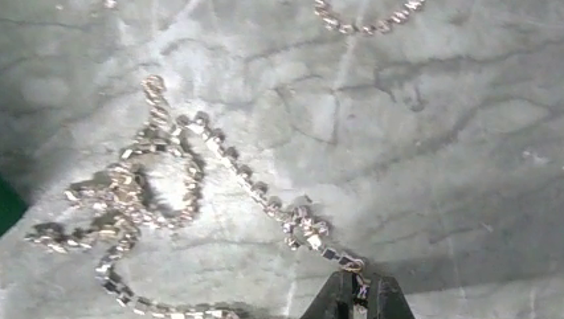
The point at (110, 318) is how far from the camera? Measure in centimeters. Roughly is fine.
16cm
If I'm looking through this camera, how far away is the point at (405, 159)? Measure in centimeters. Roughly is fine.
13cm
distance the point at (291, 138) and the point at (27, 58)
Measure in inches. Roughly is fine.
2in
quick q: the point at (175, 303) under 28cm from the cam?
Yes
